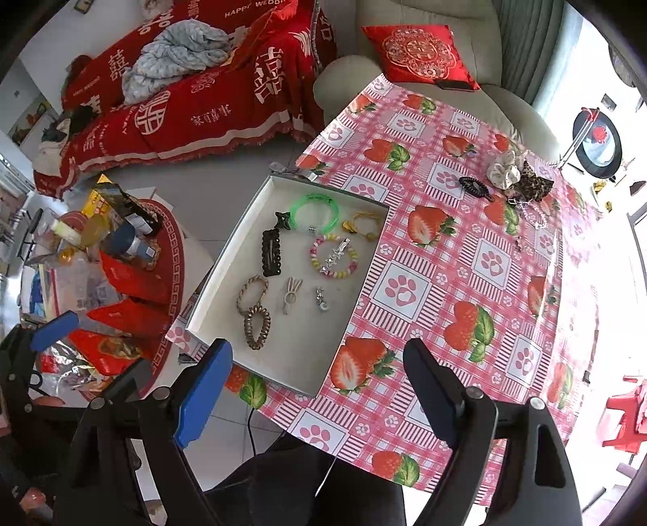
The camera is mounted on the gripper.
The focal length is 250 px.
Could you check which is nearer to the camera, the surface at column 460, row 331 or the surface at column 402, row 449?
the surface at column 402, row 449
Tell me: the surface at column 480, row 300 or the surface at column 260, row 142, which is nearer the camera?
the surface at column 480, row 300
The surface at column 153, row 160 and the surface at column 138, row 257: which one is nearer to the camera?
the surface at column 138, row 257
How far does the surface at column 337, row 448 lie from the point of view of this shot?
28.0 centimetres
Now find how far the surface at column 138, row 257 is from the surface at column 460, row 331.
76.8 centimetres
